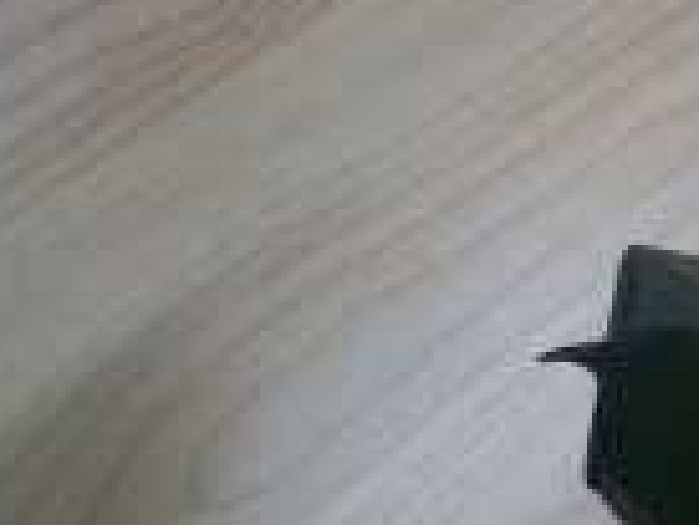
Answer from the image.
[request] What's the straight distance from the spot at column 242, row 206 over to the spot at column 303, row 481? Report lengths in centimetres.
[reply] 4.0
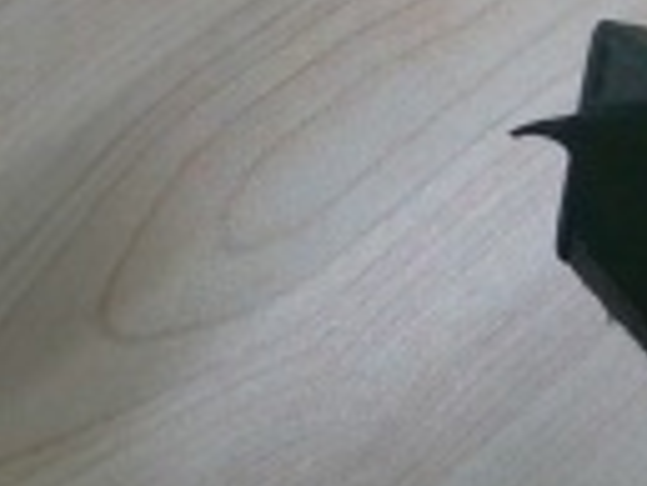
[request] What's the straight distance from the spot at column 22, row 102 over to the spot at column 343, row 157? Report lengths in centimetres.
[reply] 4.9
